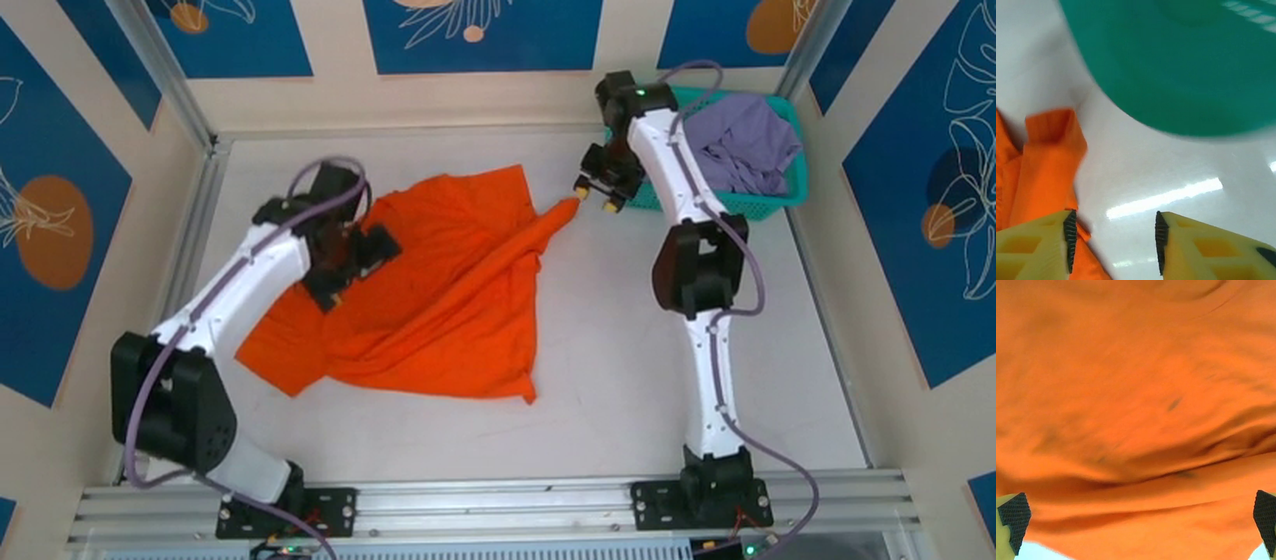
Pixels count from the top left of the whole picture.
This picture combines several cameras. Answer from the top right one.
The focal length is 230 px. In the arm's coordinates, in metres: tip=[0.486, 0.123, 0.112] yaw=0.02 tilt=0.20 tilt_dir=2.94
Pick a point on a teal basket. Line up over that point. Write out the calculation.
Teal basket: at (1191, 70)
Going straight down, the gripper lands at: (1139, 134)
Offset right in the image: about 0.031 m
Offset up in the image: about 0.049 m
Image right, in the arm's axes = (cos(yaw), sin(yaw)) = (cos(0.02), sin(0.02)) = (1.000, 0.020)
Image up, in the arm's axes = (-sin(yaw), cos(yaw)) = (-0.020, 1.000)
Move = offset right * image right + offset up * image up = 0.031 * (1.000, 0.020) + 0.049 * (-0.020, 1.000) = (0.030, 0.050) m
Goal = tip + move = (0.486, 0.123) + (0.030, 0.050) = (0.516, 0.173) m
Length of the move = sqrt(0.030^2 + 0.050^2) = 0.058 m
Already lined up (within 0.02 m)? 0.058 >= 0.02, so no
